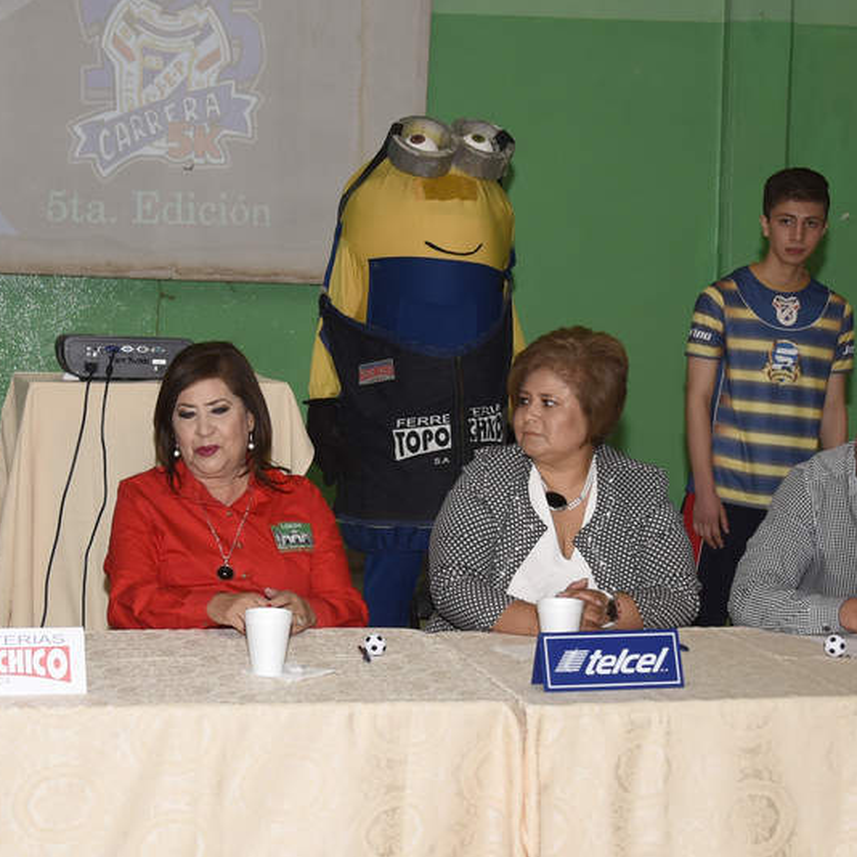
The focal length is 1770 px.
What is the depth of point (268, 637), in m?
2.406
